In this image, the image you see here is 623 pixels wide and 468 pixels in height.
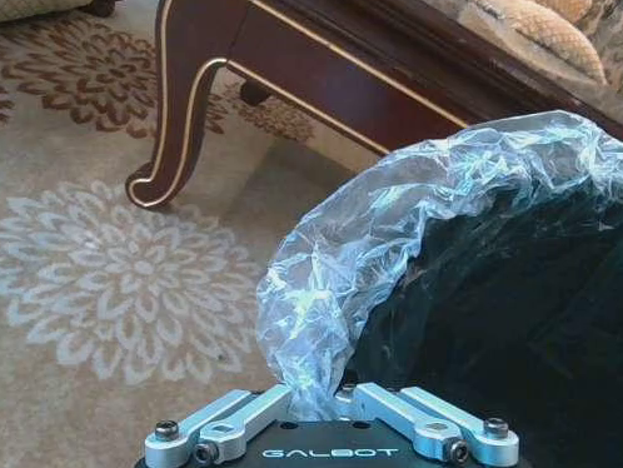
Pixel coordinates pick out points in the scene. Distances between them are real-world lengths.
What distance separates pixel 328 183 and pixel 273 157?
0.538 ft

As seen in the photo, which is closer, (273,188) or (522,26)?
(273,188)

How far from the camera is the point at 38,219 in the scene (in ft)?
2.48

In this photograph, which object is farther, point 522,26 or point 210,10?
point 522,26

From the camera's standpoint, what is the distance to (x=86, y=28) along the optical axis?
135.7 cm

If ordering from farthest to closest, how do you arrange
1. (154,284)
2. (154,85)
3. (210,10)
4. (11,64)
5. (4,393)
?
(154,85) → (11,64) → (154,284) → (210,10) → (4,393)

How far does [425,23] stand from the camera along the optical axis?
2.127 feet

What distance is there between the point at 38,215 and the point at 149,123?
44.3cm

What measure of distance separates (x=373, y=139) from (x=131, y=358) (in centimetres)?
47.3

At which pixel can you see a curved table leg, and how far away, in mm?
(185, 98), 786 mm

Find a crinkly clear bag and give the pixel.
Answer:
(387, 234)

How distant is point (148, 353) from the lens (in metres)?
0.67

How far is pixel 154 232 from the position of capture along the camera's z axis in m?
0.86

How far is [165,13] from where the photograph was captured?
719mm

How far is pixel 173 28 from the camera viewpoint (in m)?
0.73

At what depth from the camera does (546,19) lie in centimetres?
181.4

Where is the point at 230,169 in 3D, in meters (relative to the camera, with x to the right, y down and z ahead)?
(-0.190, -0.150, 1.158)

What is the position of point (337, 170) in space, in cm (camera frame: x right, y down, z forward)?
(7.2, -18.0, 144.1)

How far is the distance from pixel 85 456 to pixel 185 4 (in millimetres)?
609
